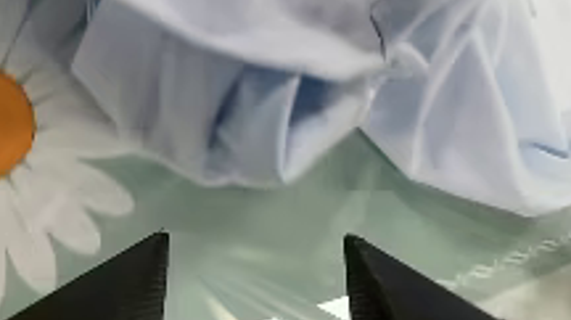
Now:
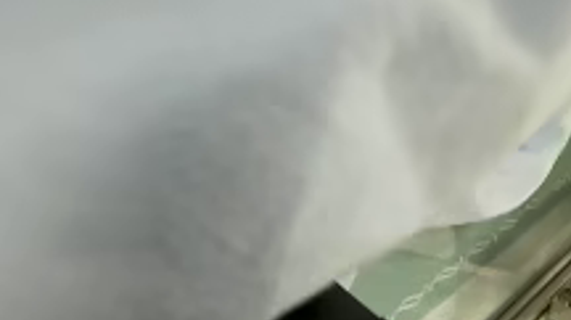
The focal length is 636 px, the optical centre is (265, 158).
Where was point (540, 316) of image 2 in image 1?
out of view
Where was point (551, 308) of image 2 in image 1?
out of view
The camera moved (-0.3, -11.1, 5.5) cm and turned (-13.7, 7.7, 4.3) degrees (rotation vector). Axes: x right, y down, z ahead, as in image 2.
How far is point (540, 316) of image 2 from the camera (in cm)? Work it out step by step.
In image 1: out of view, so can't triangulate
Depth ≈ 48.5 cm
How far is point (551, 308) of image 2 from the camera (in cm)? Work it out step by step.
In image 1: out of view, so can't triangulate
Depth ≈ 49.7 cm
